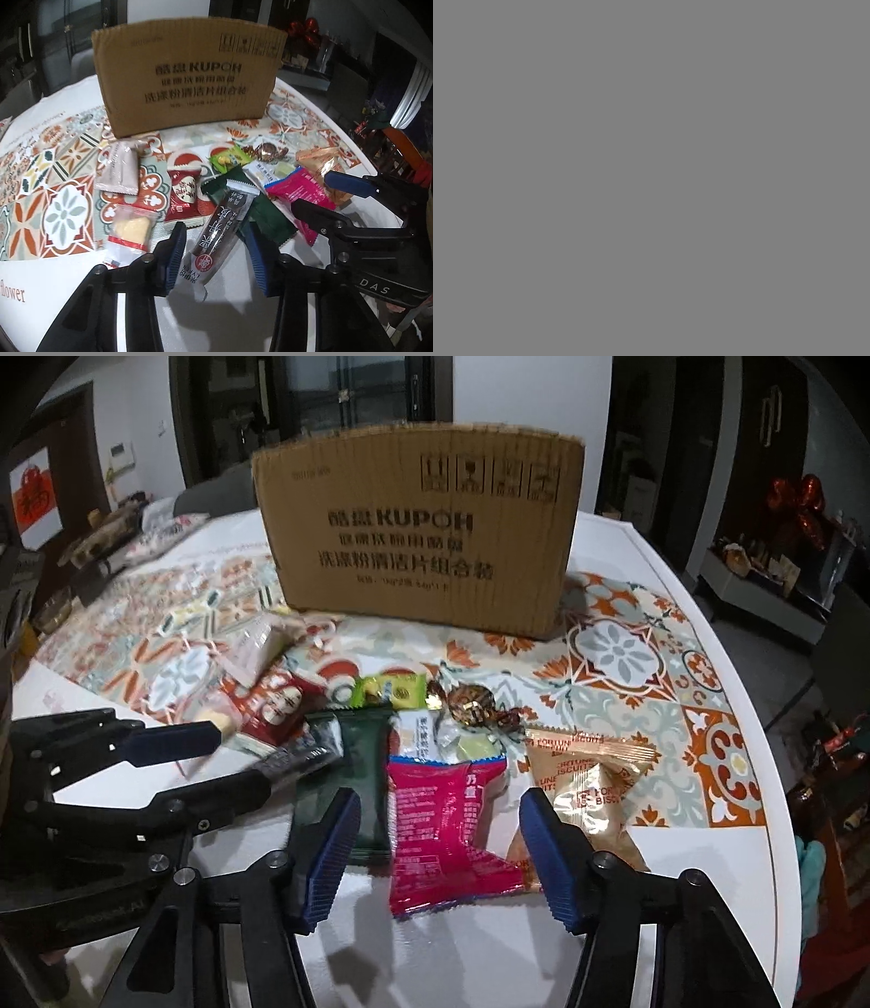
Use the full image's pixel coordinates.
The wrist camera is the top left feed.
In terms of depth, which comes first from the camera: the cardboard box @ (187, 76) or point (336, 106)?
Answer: The cardboard box @ (187, 76).
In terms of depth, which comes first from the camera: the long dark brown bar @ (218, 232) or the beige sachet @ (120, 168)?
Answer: The long dark brown bar.
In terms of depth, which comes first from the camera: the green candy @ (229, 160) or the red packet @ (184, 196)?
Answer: The red packet.
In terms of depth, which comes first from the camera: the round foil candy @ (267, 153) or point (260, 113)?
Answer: The round foil candy @ (267, 153).
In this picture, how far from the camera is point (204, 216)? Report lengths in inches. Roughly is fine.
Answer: Its depth is about 6in.
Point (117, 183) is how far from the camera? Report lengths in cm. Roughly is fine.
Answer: It's 15cm away.
